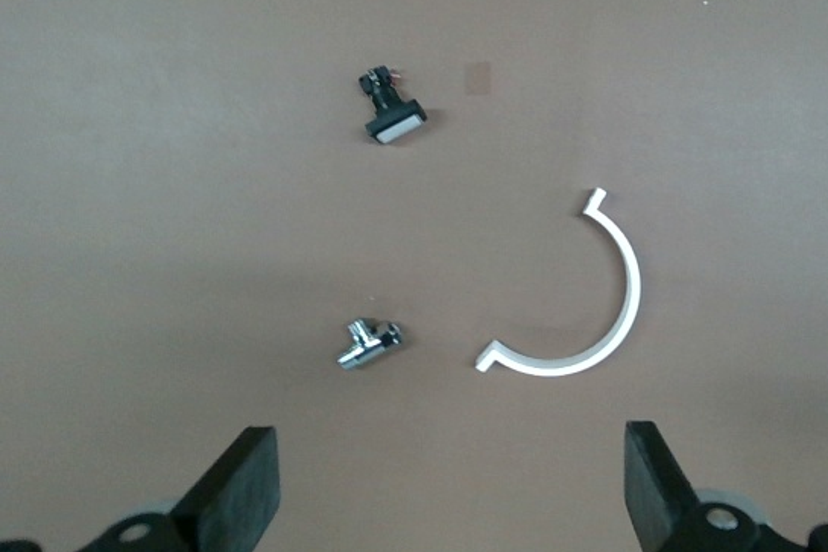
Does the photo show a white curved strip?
Yes.
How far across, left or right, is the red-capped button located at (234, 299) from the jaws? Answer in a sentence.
The camera can't see the red-capped button from here.
